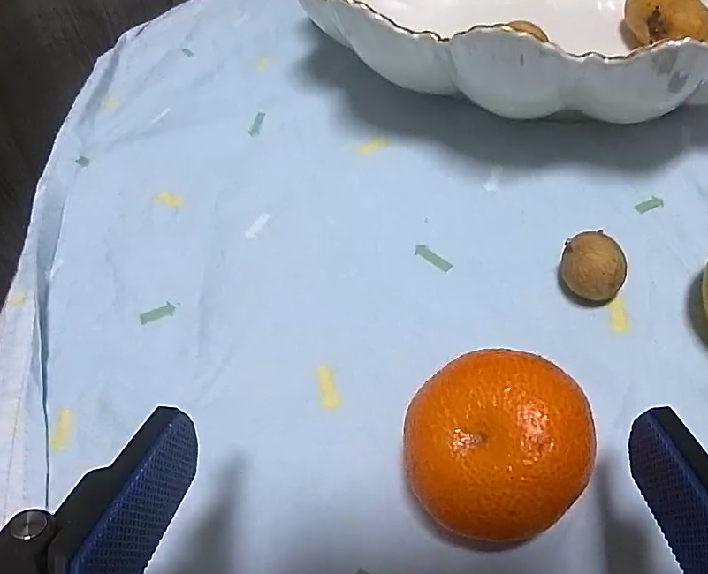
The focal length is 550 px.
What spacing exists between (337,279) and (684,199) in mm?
141

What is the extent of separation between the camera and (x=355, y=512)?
0.139 metres

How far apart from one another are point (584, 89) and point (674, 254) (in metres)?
0.069

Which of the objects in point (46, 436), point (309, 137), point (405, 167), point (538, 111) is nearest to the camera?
point (46, 436)

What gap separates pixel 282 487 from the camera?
0.146 m

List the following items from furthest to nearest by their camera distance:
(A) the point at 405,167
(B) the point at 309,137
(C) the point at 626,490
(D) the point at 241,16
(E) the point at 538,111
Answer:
(D) the point at 241,16 > (B) the point at 309,137 > (A) the point at 405,167 > (E) the point at 538,111 > (C) the point at 626,490

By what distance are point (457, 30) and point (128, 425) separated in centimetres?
26.1

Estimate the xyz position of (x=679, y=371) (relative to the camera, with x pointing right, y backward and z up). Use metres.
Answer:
(0.100, -0.145, -0.028)

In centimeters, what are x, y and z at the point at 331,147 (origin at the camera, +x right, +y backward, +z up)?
(-1.1, -23.5, 6.2)

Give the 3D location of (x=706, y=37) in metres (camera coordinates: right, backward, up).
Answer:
(0.176, -0.210, 0.126)

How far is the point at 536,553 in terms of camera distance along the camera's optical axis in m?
0.123

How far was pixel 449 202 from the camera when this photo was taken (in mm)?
204

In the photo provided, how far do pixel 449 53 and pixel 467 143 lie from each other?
0.181ft

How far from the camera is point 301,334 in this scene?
0.177 metres

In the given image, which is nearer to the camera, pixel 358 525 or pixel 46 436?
pixel 358 525

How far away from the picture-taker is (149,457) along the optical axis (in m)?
0.093

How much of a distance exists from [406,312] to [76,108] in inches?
9.90

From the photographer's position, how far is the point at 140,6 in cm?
40.8

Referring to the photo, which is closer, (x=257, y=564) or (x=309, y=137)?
(x=257, y=564)

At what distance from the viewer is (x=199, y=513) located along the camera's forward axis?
144mm

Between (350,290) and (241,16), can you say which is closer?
(350,290)

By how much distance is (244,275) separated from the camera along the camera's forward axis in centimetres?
19.6
